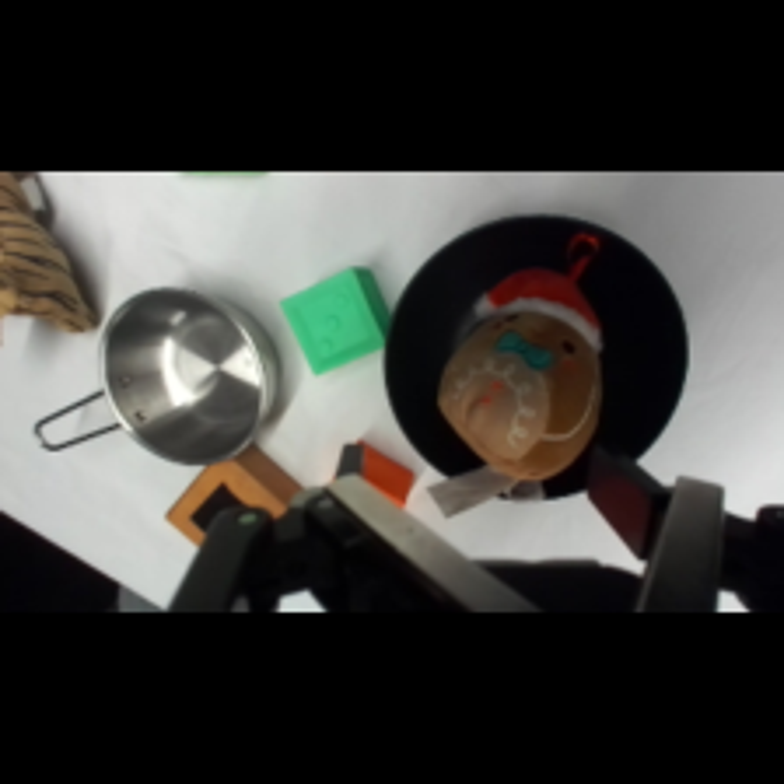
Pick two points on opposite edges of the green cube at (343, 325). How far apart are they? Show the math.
Physical size ≈ 5.4 cm
Edges: (321, 281), (359, 356)
Size in the image = √((359 − 321)² + (356 − 281)²) = 84 px
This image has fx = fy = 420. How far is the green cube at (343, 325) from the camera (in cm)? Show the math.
Depth = focal length × physical size / size in the image = 420 × 5.4 / 84 = 27.0 cm
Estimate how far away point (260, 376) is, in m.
0.30
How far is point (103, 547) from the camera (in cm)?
42.7
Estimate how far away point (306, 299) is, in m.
0.28
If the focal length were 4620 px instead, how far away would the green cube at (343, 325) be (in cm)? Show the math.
Depth = focal length × physical size / size in the image = 4620 × 5.4 / 84 = 297.0 cm
